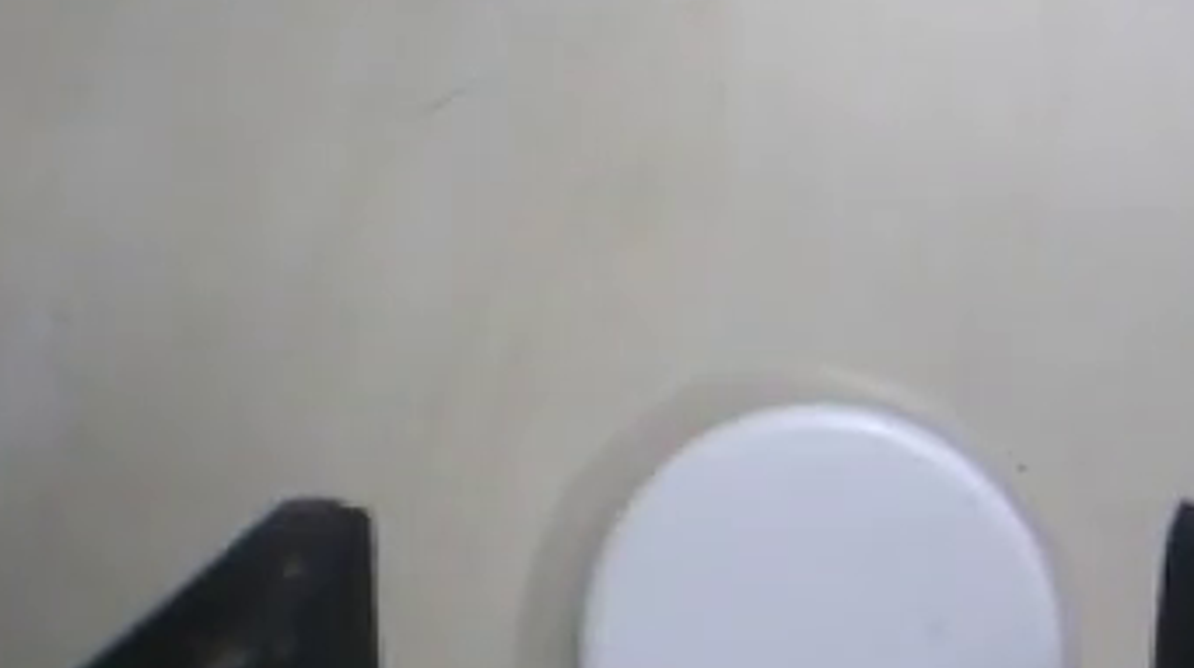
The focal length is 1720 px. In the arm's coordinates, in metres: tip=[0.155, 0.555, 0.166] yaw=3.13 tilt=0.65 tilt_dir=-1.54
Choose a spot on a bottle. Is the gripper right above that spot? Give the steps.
Bottle: pixel (828, 648)
Going straight down, the gripper lands at: (776, 631)
Error right in the picture ≈ 0.004 m
Error up in the picture ≈ -0.002 m
Picture right, in the arm's axes = (cos(yaw), sin(yaw)) = (cos(3.13), sin(3.13)) = (-1.000, 0.012)
Picture up, in the arm's axes = (-sin(yaw), cos(yaw)) = (-0.012, -1.000)
Move = error right × picture right + error up × picture up = 0.004 × (-1.000, 0.012) + (-0.002) × (-0.012, -1.000) = (-0.004, 0.002) m
Target = tip + move = (0.155, 0.555) + (-0.004, 0.002) = (0.151, 0.557) m
Distance to move = √((-0.004)² + 0.002²) = 0.004 m
Lined up (within 0.02 m)? 0.004 < 0.02, so yes
